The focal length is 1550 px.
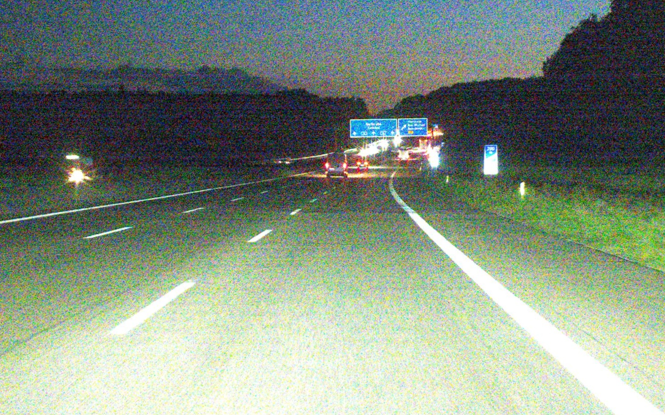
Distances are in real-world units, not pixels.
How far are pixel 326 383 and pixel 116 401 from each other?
1.74 meters

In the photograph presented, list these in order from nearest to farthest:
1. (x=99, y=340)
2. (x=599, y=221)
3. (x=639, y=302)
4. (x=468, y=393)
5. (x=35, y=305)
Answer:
(x=468, y=393), (x=99, y=340), (x=35, y=305), (x=639, y=302), (x=599, y=221)

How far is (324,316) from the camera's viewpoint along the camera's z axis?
1646 centimetres

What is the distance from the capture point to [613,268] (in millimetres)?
24753

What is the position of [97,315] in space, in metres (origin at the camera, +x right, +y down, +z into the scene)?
(-2.46, 1.12, 16.29)

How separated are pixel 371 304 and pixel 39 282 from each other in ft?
17.0

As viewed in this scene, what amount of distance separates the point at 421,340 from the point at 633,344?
1.93 m

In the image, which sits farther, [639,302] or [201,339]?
[639,302]

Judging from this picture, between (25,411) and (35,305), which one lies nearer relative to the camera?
(25,411)

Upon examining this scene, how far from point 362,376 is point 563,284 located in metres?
10.3

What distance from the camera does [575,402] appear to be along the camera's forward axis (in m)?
10.5

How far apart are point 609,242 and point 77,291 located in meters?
15.8

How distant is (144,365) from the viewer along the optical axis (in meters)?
12.2

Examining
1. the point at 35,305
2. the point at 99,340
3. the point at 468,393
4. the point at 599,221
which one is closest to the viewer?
the point at 468,393

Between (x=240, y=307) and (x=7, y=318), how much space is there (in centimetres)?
269

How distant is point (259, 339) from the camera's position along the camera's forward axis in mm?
14168

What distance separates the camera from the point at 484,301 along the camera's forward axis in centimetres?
1844

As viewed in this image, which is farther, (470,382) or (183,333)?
(183,333)

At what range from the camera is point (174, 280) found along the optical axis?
21.4m

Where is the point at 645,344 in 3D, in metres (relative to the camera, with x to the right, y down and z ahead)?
(2.84, 1.23, 14.07)

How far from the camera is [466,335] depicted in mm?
14680

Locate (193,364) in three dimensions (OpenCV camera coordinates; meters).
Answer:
(-1.09, 1.22, 12.24)

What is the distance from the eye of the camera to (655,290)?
20.3m
